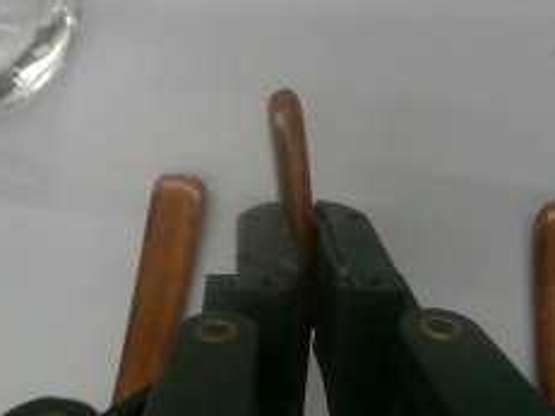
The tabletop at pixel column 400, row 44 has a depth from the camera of 6.1 in.
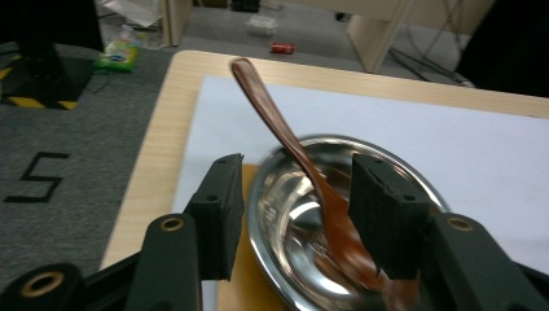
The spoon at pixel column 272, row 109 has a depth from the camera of 7.2 in.
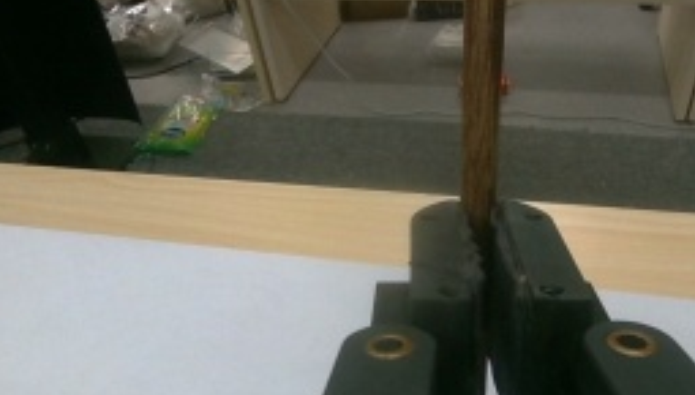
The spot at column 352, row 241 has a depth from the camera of 16.4 in.
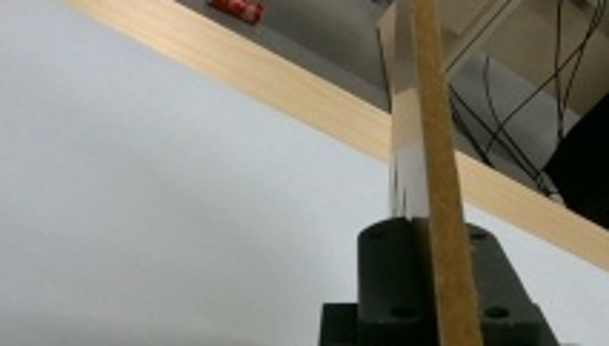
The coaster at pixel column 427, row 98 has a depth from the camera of 3.6 in.
